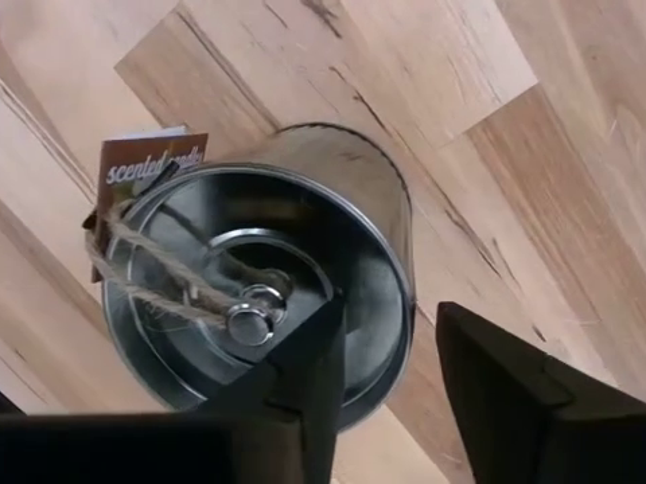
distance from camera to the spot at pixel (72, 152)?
approx. 18.3 centimeters

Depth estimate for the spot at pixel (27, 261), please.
approx. 20.4 centimeters

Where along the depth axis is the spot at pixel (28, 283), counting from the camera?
approx. 20.8 centimeters

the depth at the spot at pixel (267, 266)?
approx. 10.6 centimeters

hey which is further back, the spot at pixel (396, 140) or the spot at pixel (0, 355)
the spot at pixel (0, 355)

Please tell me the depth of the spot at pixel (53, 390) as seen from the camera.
approx. 23.0 centimeters

